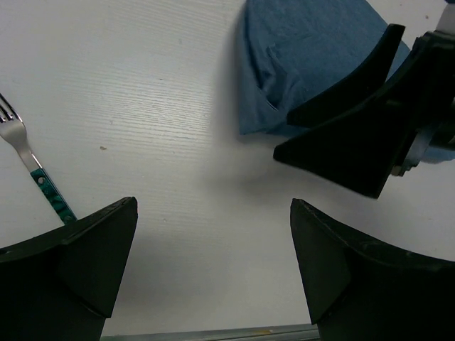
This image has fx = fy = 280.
The separation between the fingertips and the cloth at x=298, y=50 measures 12.1 inches.
